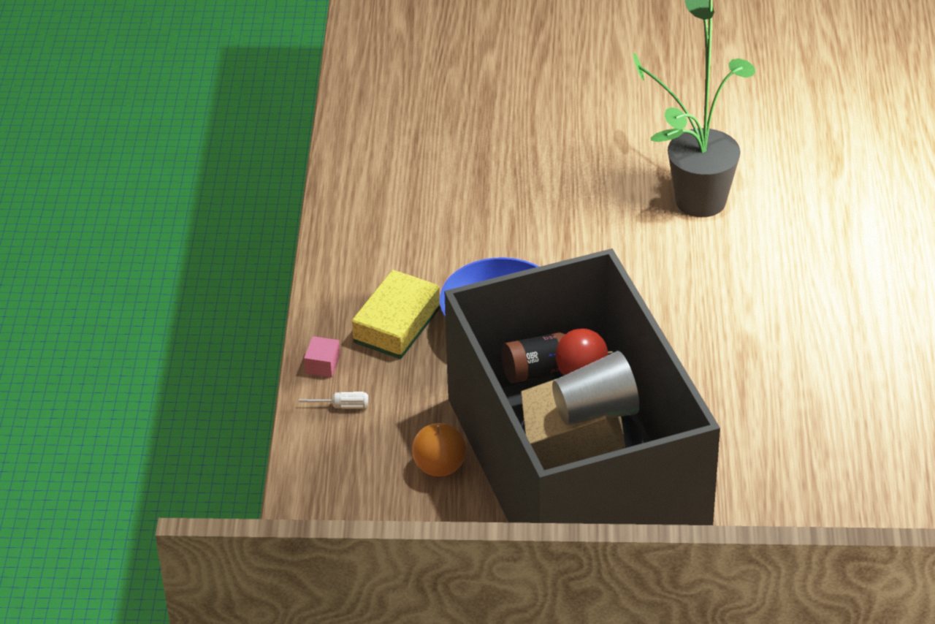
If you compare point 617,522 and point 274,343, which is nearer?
point 617,522

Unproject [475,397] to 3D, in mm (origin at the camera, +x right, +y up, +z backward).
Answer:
(9, -93, -2650)

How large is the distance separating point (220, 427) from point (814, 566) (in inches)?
67.60

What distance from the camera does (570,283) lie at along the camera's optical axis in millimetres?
2721

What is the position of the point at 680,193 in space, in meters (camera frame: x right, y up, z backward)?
(0.264, 0.146, -2.995)

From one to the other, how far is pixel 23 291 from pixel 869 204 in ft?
4.81

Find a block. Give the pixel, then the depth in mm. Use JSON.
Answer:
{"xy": [322, 356], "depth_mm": 2806}

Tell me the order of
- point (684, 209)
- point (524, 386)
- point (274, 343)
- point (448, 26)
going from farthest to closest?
point (274, 343) > point (448, 26) > point (684, 209) > point (524, 386)

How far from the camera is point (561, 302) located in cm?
273.5

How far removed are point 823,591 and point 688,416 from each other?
1.774 feet

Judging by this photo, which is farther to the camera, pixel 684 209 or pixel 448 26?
pixel 448 26

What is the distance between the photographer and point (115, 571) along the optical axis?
3416 millimetres

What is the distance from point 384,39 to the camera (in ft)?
10.80

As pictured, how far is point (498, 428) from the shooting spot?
2.58m

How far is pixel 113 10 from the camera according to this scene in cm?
439.7

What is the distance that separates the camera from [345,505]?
8.760 feet

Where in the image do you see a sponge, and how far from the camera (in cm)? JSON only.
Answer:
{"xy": [396, 314], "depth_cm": 283.8}

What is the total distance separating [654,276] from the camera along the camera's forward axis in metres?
2.93

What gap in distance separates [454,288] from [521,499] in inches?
10.20
